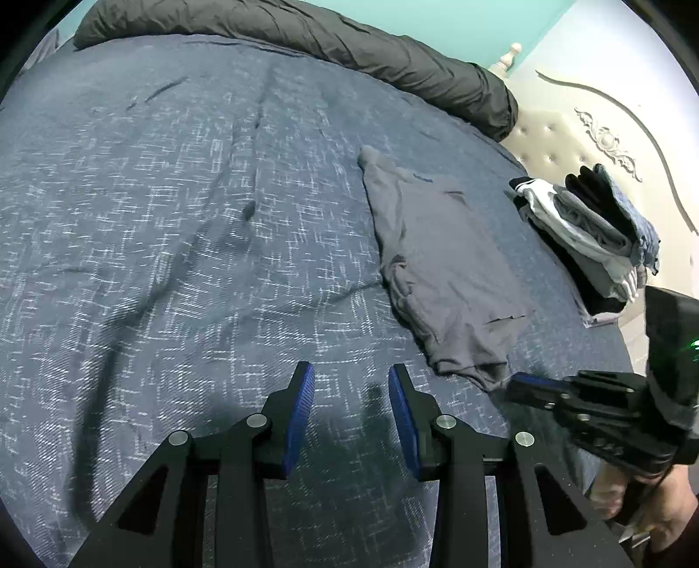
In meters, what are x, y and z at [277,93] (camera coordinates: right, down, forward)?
(-0.110, -0.314, 0.314)

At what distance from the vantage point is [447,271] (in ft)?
0.797

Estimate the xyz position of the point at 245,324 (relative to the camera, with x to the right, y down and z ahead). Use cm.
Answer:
(-5.5, 1.5, 13.5)

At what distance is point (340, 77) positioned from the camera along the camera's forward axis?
53.5cm

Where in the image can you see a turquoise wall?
[459,22]

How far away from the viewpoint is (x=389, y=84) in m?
0.692

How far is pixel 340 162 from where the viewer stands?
0.263 m

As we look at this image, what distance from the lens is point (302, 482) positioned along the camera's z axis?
4.08 inches

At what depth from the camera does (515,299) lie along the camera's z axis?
28.4 centimetres

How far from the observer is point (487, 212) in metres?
0.411

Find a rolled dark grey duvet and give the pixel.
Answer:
(349, 47)

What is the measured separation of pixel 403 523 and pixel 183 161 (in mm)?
293

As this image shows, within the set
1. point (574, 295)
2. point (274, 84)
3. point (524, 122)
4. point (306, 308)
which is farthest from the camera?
point (524, 122)

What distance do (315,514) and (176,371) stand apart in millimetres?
95

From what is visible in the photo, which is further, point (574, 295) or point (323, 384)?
point (574, 295)

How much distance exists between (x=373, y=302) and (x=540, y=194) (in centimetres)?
55.6

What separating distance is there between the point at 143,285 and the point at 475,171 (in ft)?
2.131

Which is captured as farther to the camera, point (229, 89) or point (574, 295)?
point (574, 295)

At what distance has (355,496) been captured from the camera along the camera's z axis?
10.8cm
